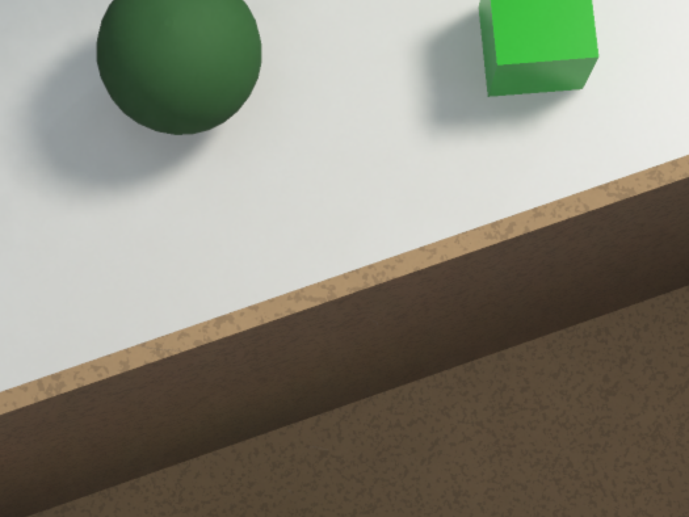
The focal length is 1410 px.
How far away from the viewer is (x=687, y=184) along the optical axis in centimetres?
28.5

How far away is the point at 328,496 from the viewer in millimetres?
479

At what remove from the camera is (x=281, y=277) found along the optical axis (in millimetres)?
498

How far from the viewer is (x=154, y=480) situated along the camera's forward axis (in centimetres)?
48.1

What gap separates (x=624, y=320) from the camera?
1.611 ft

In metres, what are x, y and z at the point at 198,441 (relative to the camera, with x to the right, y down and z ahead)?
(-0.045, 0.057, 0.436)

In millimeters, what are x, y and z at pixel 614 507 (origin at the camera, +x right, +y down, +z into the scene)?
(92, 84, 478)

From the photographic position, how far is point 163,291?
497 mm

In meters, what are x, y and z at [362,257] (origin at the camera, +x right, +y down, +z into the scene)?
(0.007, 0.000, 0.499)

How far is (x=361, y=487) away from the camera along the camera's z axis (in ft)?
1.57

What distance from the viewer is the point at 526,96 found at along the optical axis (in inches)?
20.10

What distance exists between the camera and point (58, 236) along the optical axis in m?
0.50
